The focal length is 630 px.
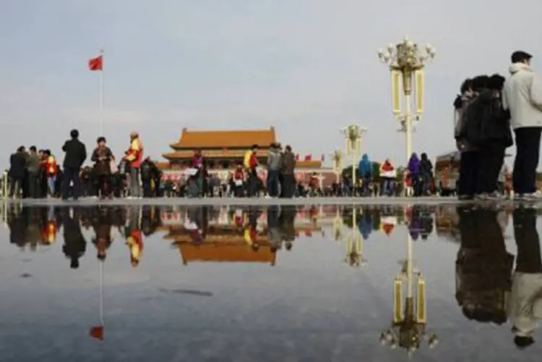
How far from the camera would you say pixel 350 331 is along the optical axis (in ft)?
4.71

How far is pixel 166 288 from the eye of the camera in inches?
80.9

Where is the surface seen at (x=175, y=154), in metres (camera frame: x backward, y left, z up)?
(-65.19, 9.81, 2.72)

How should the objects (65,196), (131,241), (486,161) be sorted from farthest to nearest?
1. (65,196)
2. (486,161)
3. (131,241)

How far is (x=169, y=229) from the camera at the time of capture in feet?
15.5

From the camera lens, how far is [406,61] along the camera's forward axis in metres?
28.1

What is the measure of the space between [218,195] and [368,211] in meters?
25.1

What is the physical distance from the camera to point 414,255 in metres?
2.85

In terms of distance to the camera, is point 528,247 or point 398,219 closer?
point 528,247

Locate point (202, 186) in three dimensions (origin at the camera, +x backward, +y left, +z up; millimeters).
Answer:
(-19406, 2099, -167)

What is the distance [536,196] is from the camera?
7.93m

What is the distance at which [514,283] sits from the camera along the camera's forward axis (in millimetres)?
2031

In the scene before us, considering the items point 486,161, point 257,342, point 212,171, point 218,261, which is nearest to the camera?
point 257,342

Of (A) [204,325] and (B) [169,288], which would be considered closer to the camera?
(A) [204,325]

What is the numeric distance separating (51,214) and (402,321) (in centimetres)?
607

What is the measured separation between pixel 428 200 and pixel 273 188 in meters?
5.01

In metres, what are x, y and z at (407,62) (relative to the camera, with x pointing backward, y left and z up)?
(-28.17, -6.08, 5.27)

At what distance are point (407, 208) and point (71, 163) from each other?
7.18 m

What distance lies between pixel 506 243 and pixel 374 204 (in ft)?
22.8

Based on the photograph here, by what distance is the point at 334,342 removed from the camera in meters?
1.34

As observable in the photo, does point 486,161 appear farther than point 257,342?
Yes

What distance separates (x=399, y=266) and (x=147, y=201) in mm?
10342

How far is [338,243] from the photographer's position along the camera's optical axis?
3527mm
